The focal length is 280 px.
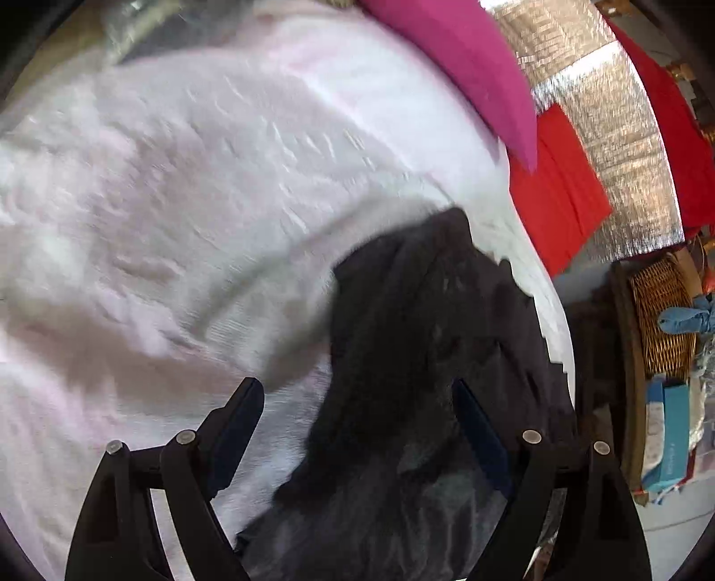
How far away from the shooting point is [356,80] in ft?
0.716

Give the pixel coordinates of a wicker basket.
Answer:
(662,313)

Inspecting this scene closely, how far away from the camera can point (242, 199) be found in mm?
125

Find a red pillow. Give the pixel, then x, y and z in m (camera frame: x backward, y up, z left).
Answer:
[563,197], at (-0.499, 0.274, -0.522)

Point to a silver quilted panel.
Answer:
(617, 134)

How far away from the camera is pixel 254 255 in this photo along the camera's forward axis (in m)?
0.121

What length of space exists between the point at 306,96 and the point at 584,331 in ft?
4.153

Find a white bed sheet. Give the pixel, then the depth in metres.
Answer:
(179,224), 0.102 metres

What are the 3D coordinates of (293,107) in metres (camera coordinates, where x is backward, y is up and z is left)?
(-0.172, 0.158, 0.049)

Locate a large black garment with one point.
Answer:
(416, 358)

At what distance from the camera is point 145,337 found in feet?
0.271

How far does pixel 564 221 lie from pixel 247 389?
0.763 m

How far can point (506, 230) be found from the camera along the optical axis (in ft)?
1.135

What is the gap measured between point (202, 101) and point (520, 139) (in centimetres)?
35.0

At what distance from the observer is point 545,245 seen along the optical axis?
544 millimetres

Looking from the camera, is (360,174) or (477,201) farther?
(477,201)

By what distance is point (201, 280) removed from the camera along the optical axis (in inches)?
4.04

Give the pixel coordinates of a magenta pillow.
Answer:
[474, 67]

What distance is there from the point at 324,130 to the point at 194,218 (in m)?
0.135

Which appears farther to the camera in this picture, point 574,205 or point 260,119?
point 574,205

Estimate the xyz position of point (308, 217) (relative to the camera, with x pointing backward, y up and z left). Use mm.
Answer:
(-147, 50, 26)

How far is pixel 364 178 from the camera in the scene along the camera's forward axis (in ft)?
0.625

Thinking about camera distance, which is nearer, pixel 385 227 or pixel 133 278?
pixel 133 278
